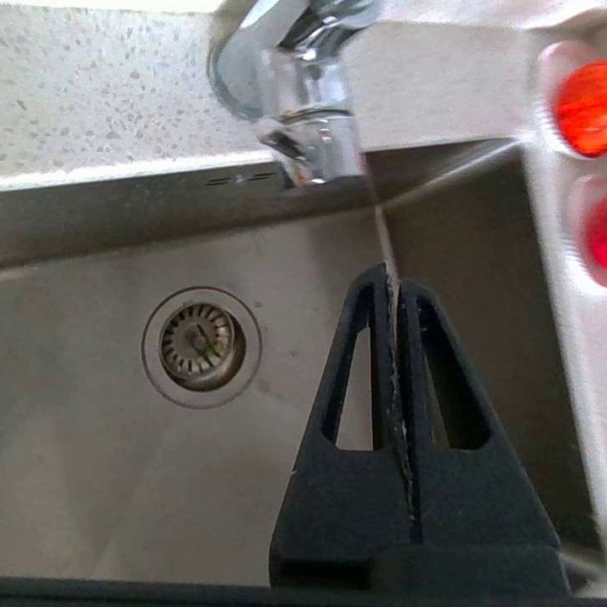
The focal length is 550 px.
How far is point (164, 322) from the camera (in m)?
0.521
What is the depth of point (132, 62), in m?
0.283
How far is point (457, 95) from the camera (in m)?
0.416
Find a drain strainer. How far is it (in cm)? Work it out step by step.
Pixel: (201, 335)
Edge pixels: (201, 287), (201, 407)
Size in pixels = 407 - 287 = 120 px
True size: about 11.7 cm
Distance from the camera = focal length * true size / size in pixels = 550 * 11.7 / 120 = 53.6 cm
